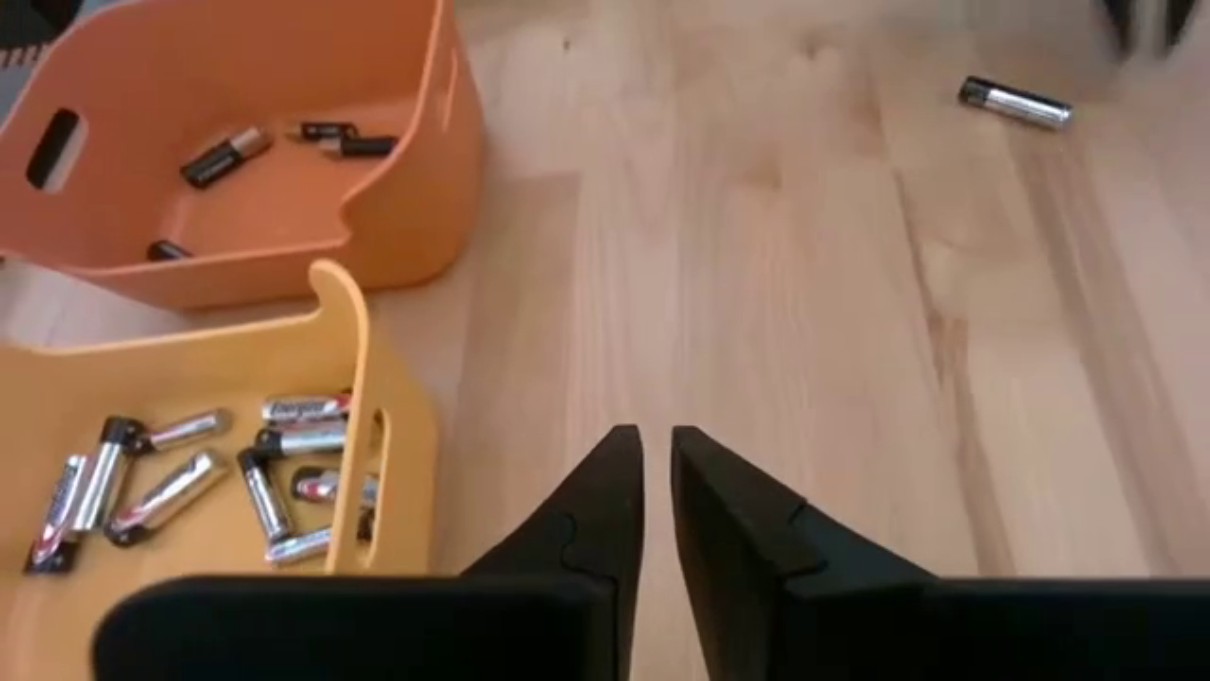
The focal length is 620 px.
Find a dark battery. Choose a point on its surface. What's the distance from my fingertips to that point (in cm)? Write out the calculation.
Where the fingertips would meet: pixel (667, 454), depth ≈ 11.0 cm
Dark battery: pixel (224, 157), depth ≈ 33.3 cm
Forward = object depth - fingertip depth = 33.3 - 11.0 = 22.3 cm
Right of the fingertips ≈ -22.2 cm
Down from the fingertips ≈ -12.3 cm
Distance = √(forward² + right² + down²) = √(22.3² + (-22.2)² + (-12.3)²) = 33.8 cm
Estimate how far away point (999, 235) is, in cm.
23.8
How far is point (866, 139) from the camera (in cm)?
26.9
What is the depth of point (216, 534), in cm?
24.3
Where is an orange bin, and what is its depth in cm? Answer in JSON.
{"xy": [171, 72], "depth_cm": 31.6}
